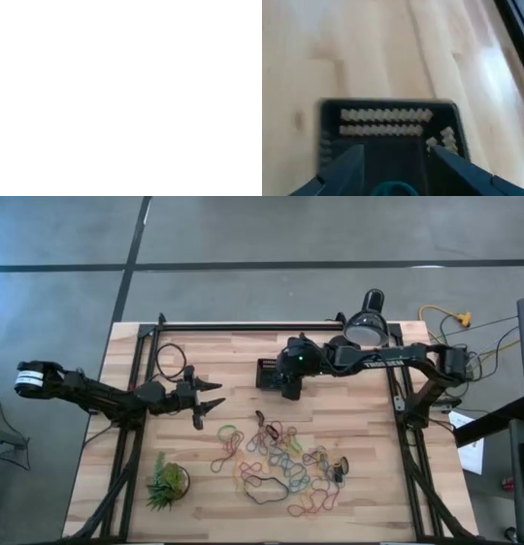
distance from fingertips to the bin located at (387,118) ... 96 mm
